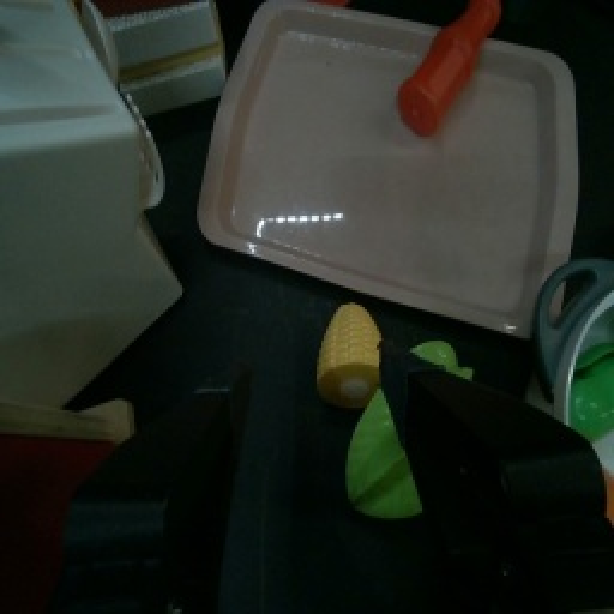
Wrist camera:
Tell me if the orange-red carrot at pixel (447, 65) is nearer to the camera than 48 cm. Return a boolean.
true
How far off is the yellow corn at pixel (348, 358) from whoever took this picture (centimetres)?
17 cm
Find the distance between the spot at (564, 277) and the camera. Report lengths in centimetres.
17 cm
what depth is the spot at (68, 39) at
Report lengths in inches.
5 in
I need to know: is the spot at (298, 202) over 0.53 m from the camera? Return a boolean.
false
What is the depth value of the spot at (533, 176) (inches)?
9 in
